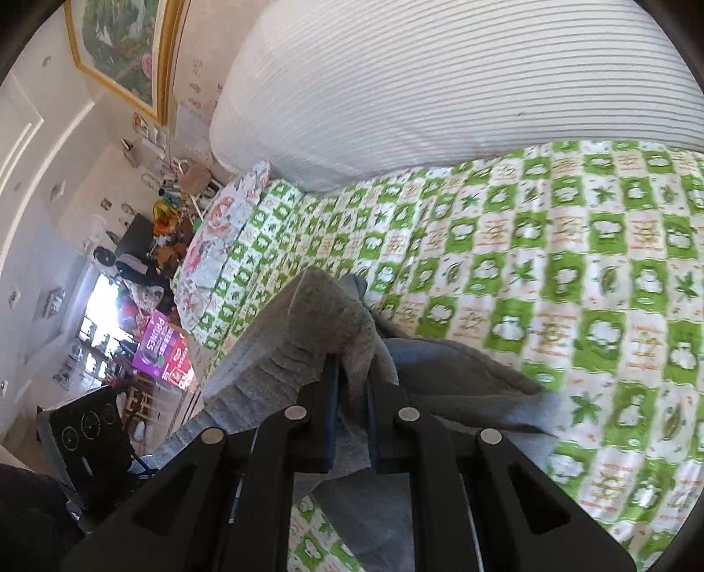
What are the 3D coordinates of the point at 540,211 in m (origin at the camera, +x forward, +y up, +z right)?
(0.203, 0.076, 0.184)

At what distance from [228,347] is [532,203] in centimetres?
62.8

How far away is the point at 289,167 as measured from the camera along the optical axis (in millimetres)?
643

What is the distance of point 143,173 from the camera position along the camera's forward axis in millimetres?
2172

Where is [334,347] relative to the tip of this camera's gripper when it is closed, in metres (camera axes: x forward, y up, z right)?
(0.003, 0.008, -0.008)

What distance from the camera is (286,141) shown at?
0.544 m

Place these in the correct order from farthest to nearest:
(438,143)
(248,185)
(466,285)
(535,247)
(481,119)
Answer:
(248,185) > (438,143) > (481,119) > (466,285) > (535,247)

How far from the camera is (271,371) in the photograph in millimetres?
136

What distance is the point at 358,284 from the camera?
0.368m

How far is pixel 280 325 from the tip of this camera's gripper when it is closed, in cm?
4.5

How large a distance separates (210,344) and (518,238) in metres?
0.663

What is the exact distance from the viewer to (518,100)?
0.765 feet

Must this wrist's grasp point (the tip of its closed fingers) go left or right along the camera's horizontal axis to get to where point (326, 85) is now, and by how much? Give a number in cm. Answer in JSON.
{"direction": "left", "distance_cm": 3.9}

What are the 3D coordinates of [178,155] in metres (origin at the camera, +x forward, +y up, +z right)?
(1.487, 0.977, -1.233)

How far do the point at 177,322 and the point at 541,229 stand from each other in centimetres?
156.6

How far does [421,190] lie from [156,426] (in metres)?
3.592

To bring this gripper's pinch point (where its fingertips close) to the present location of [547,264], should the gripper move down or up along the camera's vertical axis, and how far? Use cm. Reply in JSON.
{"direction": "up", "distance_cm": 5.9}

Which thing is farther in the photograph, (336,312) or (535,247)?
(535,247)

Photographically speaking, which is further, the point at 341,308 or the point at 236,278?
the point at 236,278

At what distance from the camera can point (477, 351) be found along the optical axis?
18.9 cm

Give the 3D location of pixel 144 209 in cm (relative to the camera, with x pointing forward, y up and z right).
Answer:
(226.1, 90.7, -225.8)

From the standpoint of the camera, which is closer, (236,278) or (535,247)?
(535,247)

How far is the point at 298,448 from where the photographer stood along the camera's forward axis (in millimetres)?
69

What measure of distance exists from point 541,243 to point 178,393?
294.6 centimetres

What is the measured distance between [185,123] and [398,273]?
1.483m

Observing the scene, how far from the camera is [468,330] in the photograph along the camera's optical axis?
0.217m

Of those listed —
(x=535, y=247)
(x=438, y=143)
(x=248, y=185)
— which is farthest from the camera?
(x=248, y=185)
